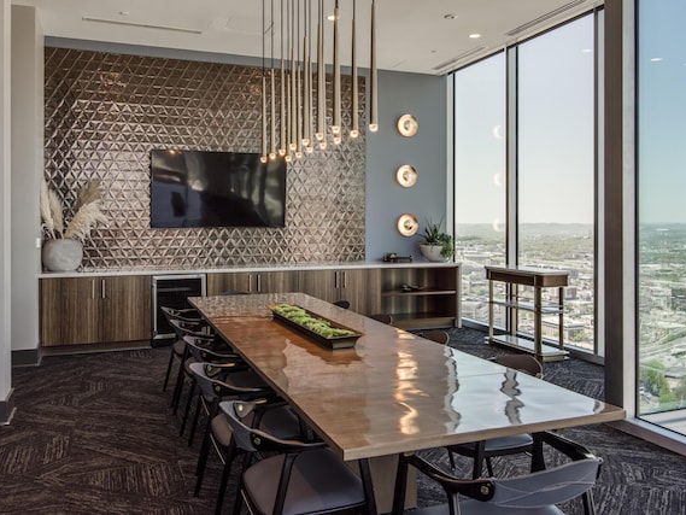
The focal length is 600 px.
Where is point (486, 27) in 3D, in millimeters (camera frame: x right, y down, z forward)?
(1610, -2585, 6716)

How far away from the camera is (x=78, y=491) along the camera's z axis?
127 inches

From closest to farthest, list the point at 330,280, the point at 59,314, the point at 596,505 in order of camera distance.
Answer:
the point at 596,505 → the point at 59,314 → the point at 330,280

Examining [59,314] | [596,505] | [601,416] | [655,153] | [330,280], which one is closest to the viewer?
[601,416]

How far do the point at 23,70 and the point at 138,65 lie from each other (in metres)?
1.43

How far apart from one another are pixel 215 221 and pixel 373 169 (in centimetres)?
236

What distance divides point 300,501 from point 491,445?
1009mm

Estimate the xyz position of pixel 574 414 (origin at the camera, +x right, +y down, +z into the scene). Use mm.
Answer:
(840, 568, 2171)

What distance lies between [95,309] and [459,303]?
462 cm

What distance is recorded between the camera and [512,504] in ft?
5.86

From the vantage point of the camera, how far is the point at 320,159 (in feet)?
26.8

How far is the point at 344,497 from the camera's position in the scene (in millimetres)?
2160

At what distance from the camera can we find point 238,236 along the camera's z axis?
7729 mm

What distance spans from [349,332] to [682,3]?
306 cm

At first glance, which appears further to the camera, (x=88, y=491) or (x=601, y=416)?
(x=88, y=491)

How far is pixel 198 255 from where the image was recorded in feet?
24.7

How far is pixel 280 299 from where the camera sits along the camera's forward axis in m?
5.39

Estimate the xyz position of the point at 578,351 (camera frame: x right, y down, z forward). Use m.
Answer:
(2.54, 1.01, 6.46)

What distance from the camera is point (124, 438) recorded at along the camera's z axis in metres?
4.01

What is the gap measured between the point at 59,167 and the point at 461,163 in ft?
17.4

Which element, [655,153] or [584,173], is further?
[584,173]

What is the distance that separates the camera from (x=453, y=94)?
8.85 meters

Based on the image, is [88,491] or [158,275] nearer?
[88,491]
